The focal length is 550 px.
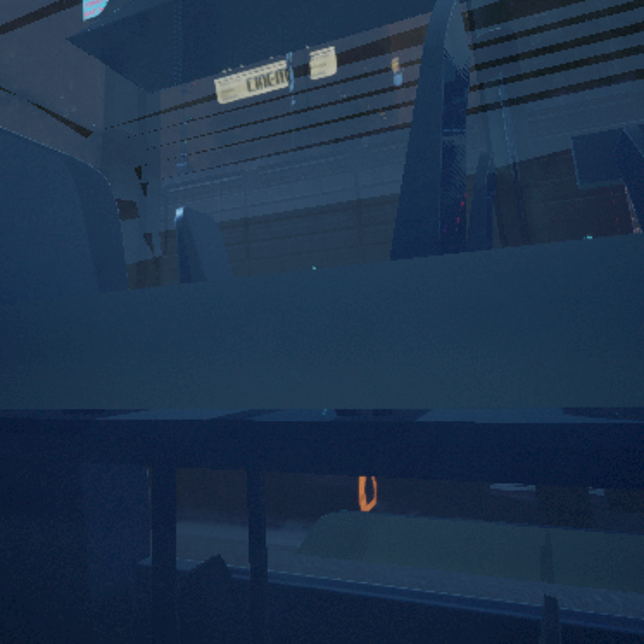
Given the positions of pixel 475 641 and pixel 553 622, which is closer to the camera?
pixel 553 622

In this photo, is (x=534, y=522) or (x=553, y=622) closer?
(x=553, y=622)

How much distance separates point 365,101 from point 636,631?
43.7 meters

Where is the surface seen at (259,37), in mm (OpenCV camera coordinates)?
(-291, -1346, 2415)

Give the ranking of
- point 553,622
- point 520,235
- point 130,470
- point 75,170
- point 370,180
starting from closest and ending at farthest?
point 553,622 → point 75,170 → point 130,470 → point 520,235 → point 370,180

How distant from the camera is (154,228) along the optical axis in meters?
16.6

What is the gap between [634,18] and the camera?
30838mm

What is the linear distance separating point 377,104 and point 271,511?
131 feet

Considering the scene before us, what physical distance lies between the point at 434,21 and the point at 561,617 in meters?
2.91

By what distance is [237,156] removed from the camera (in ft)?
141

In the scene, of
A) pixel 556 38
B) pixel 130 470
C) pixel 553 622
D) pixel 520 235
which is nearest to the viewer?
pixel 553 622

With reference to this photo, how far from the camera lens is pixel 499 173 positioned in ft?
38.7

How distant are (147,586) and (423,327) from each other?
3592mm

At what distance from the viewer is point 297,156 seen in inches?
1094

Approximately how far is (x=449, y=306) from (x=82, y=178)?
127 inches

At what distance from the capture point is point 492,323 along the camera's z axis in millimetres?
872

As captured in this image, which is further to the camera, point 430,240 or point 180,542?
point 180,542

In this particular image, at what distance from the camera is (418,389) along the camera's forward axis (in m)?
0.91

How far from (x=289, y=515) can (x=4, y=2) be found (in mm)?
63833

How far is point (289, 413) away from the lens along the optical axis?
1.56 meters

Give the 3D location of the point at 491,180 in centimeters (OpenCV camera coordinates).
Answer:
(75, -65, 250)

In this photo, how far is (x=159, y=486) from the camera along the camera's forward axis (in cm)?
194

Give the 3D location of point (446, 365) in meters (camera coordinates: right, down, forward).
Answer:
(0.19, 0.06, 0.89)
